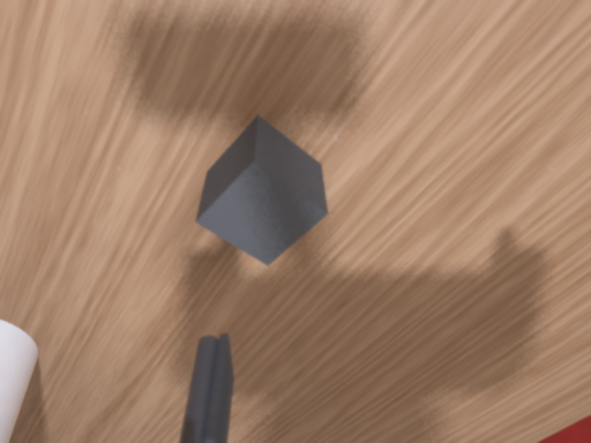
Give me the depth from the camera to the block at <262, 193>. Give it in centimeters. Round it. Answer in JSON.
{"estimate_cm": 16}
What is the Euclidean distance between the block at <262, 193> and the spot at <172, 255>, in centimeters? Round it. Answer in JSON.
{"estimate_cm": 9}
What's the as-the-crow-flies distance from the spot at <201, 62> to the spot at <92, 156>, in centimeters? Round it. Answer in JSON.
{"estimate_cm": 6}
